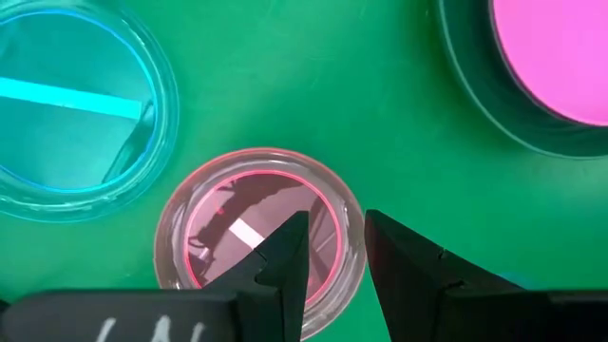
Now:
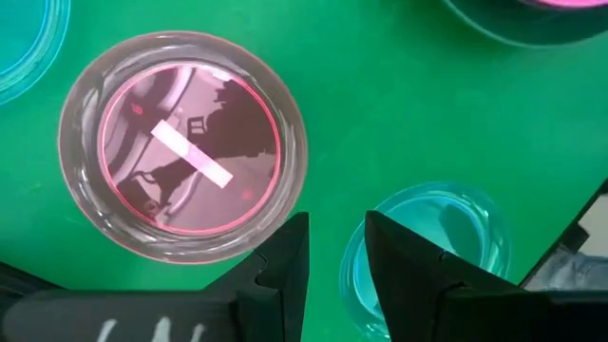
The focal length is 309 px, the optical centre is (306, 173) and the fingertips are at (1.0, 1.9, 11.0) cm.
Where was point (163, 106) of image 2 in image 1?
[241, 207]
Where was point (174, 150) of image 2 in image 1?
[246, 242]
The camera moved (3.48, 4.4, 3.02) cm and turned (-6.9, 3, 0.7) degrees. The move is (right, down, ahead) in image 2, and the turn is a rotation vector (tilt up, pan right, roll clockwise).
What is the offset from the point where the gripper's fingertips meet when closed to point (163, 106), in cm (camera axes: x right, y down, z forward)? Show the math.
Same point in image 1: (241, 207)
Lens distortion: small
Corrected for the turn = (241, 207) rotated by (6.9, -3, -0.7) degrees = (225, 171)
Parallax in y = 171 - 106 = 65 px
Pixels from centre = 171 - 173 = -2 px
Depth = (focal length × move down - pixels from centre × move ahead) / parallax = (309 × 4.4 - (-2) × 3.02) / 65 = (1359.6 - (-6.04)) / 65 = 1365.64 / 65 = 21.0 cm
Right of the camera = (x - centre x) × depth / focal length = (163 - 306) × 21.0 / 309 = -9.7 cm
Down from the camera = (y - centre y) × depth / focal length = (106 - 173) × 21.0 / 309 = -4.6 cm
Offset = (right, down, depth) - fingertips = (-9.7, -4.6, 21.0) - (1.0, 1.9, 11.0) = (-10.7, -6.5, 10.0) cm
Would closing now pinch that exact spot? no
